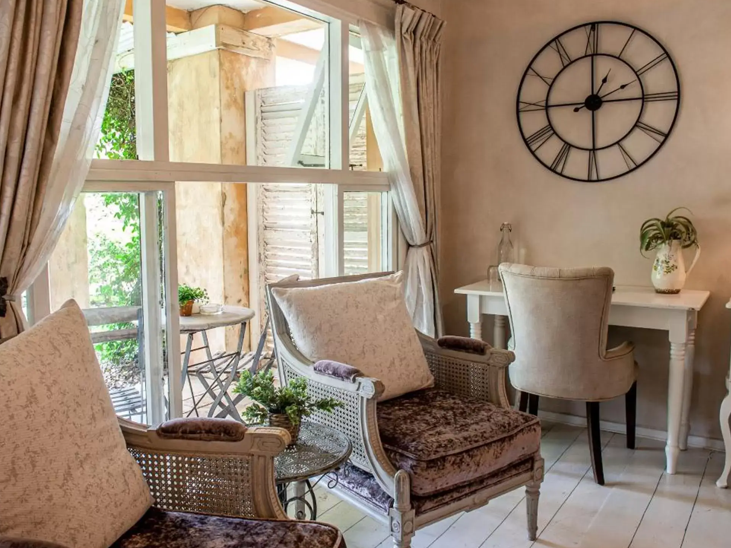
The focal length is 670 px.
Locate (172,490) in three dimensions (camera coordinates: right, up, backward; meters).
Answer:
(-0.48, -0.54, -1.65)

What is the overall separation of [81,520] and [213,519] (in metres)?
0.32

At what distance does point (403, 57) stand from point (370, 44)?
0.21 m

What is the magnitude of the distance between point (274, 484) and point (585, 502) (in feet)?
5.44

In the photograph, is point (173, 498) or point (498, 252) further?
point (498, 252)

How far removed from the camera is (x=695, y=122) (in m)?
3.31

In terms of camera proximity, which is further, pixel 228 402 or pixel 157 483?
pixel 228 402

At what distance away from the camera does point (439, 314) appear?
3746 millimetres

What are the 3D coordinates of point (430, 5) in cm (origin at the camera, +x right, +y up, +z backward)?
(36, 152, -377)

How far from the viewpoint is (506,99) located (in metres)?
3.76

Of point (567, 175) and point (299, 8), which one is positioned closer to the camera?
point (299, 8)

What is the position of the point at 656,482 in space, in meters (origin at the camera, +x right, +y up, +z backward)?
(1.27, -0.91, -3.00)

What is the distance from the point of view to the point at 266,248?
3.71 meters

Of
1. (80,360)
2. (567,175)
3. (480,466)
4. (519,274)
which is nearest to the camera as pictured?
(80,360)

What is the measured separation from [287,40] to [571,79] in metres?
1.51

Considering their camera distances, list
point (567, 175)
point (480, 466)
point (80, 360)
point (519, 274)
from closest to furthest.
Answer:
point (80, 360) < point (480, 466) < point (519, 274) < point (567, 175)

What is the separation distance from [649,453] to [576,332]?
960 millimetres

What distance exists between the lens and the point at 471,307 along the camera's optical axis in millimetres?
3500

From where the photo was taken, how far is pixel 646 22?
338 cm

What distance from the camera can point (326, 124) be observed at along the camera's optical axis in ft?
10.9

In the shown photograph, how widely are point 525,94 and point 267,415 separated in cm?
253

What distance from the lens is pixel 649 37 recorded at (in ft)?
11.1

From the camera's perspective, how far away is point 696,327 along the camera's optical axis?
3.27 m
